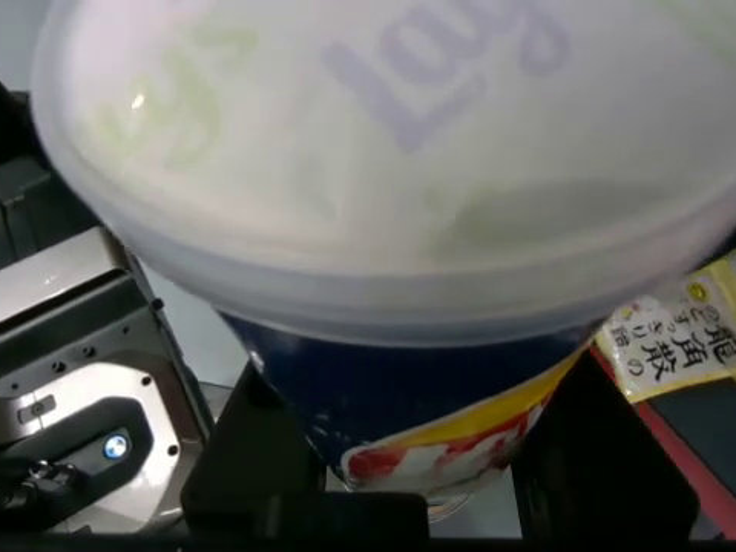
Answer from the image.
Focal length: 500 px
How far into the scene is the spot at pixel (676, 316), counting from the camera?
59.1 cm or so.

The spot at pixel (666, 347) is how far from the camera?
57.9 cm or so.

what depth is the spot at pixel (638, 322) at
59.5 cm.

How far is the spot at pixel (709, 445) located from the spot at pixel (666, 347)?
11.3 cm

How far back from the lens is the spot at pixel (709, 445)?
Maybe 55.4 cm.

